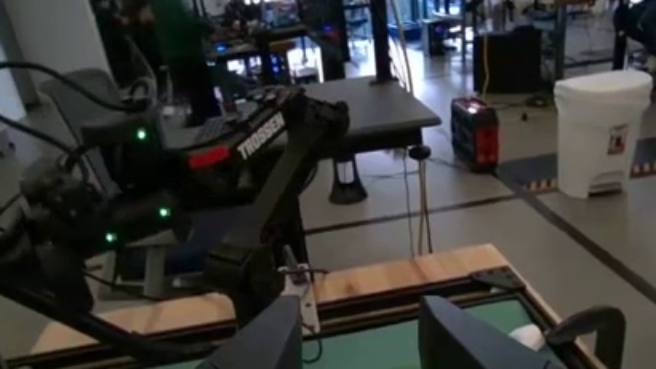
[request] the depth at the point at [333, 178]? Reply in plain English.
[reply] Estimated at 3.43 m.
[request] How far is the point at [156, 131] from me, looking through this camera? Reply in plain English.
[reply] It's about 0.51 m away.
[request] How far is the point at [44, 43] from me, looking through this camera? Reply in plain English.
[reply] Somewhere near 5.31 m.
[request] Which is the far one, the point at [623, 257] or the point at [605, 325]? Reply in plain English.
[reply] The point at [623, 257] sits farther back.
